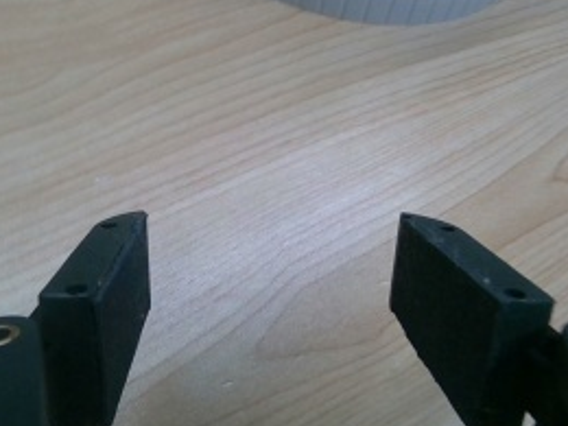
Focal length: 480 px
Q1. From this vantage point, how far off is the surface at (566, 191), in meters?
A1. About 0.183 m.

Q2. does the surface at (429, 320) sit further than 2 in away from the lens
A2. Yes.

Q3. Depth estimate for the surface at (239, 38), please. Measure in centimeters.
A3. About 20.6 cm.

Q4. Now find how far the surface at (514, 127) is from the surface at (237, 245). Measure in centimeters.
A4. About 12.6 cm.

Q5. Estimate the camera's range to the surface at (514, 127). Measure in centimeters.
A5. About 19.9 cm.

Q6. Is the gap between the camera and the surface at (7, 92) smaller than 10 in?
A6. Yes.

